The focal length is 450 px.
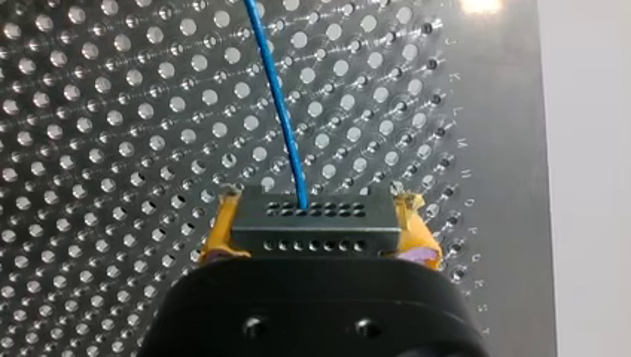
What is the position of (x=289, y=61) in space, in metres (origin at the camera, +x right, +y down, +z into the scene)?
(-0.018, -0.082, 0.285)

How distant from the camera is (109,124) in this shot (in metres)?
0.279

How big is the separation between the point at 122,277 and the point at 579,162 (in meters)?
0.333

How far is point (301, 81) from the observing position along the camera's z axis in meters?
0.289

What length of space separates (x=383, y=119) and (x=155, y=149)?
0.149 metres

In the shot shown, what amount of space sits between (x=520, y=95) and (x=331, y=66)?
12.4 cm

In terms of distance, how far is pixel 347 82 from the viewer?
0.289 meters

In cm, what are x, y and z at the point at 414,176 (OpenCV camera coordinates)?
(6.8, -1.0, 31.2)

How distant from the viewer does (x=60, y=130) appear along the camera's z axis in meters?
0.281

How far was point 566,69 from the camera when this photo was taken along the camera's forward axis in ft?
0.977

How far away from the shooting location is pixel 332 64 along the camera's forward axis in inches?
11.24

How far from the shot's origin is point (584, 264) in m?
0.349

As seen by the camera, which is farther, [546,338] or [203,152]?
[546,338]

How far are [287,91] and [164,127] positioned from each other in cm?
8.1

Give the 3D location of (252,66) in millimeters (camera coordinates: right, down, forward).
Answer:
(-40, -77, 275)

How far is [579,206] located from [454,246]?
97mm

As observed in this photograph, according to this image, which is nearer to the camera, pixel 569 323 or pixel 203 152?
pixel 203 152

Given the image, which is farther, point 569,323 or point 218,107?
point 569,323

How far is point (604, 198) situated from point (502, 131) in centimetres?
10.5

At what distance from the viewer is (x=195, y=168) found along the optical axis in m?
0.294

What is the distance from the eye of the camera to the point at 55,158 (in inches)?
11.25
